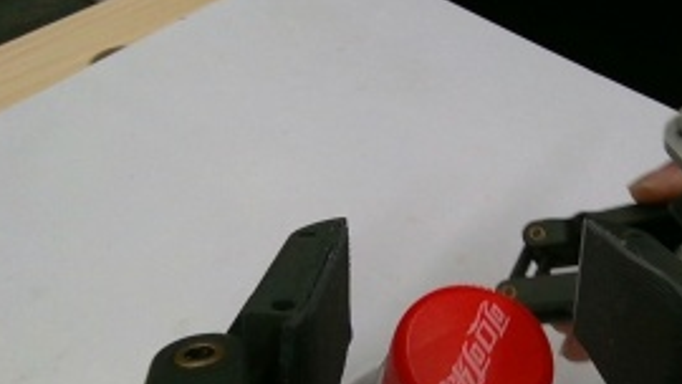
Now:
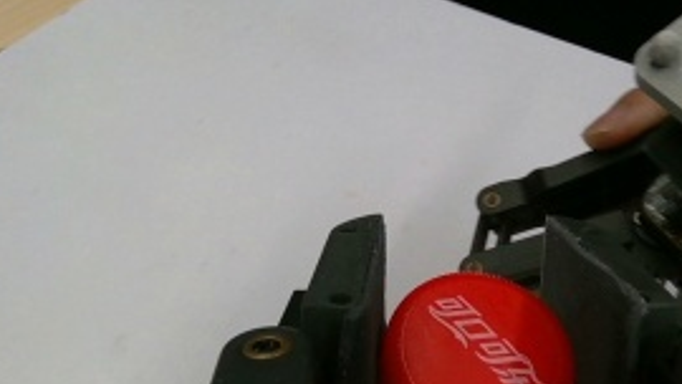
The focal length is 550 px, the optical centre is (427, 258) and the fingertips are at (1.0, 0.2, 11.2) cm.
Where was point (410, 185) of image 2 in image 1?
[468, 216]
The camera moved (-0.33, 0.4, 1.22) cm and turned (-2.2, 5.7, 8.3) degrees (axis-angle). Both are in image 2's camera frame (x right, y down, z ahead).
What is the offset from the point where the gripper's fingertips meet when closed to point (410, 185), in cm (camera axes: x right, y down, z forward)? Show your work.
Match in image 1: (468, 216)
Lens distortion: small
Corrected for the turn = (468, 216) rotated by (2.2, -5.7, -8.3) degrees = (405, 193)
Shift in y = 193 - 185 = 8 px, too small to triangulate
Depth ~ 35.2 cm
Right of the camera = (x - centre x) * depth / focal length = (410 - 427) * 35.2 / 550 = -1.1 cm
Down from the camera = (y - centre y) * depth / focal length = (185 - 258) * 35.2 / 550 = -4.7 cm
Offset = (right, down, depth) - fingertips = (-1.1, -4.7, 35.2) - (1.0, 0.2, 11.2) = (-2.1, -4.9, 24.0) cm
If I closed now, would that point be between the fingertips? no
